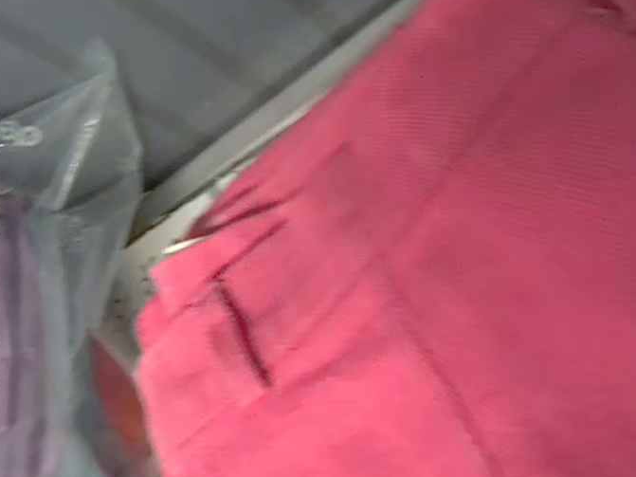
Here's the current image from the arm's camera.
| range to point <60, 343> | 32 cm. |
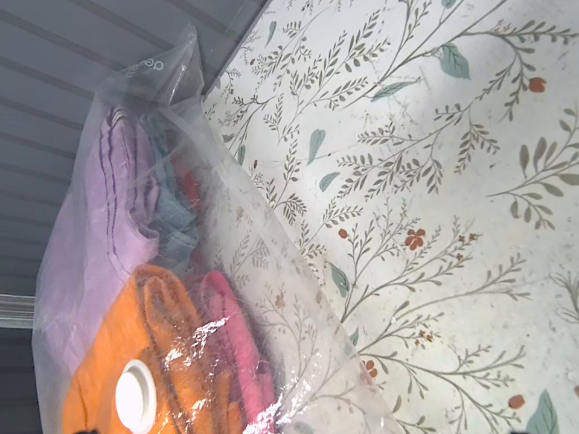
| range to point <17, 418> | 77 cm. |
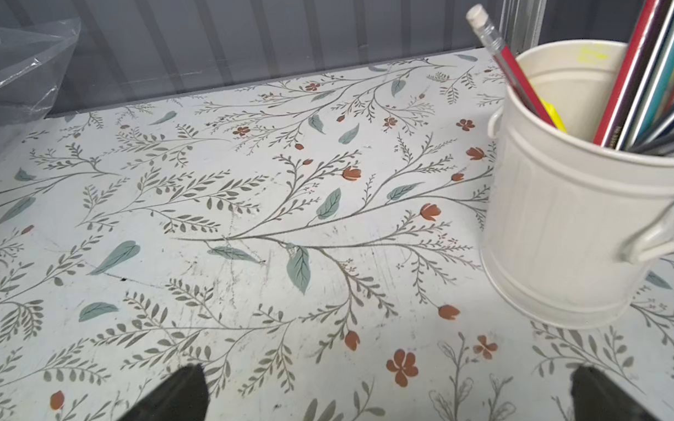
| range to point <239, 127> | 37 cm. |
